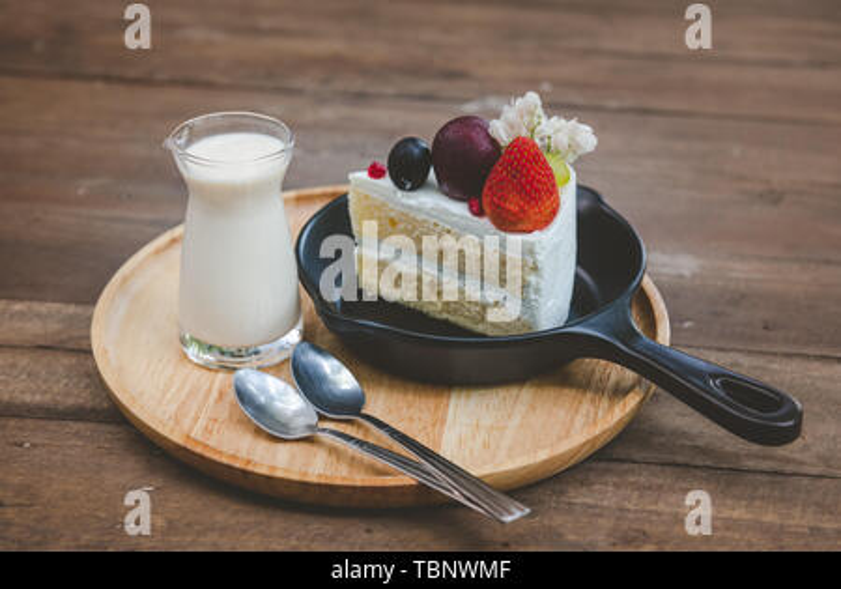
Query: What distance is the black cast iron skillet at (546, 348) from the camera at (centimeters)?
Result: The depth of the black cast iron skillet at (546, 348) is 64.6 cm.
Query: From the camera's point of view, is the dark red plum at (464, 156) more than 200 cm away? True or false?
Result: False.
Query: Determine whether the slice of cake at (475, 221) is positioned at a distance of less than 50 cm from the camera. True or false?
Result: False.
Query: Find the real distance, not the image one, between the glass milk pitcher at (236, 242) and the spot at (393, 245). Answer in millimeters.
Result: The actual distance between the glass milk pitcher at (236, 242) and the spot at (393, 245) is close to 82 mm.
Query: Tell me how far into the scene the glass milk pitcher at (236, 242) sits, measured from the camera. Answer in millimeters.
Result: The glass milk pitcher at (236, 242) lies at roughly 667 mm from the camera.
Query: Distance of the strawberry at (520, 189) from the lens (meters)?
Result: The strawberry at (520, 189) has a depth from the camera of 0.656 m.
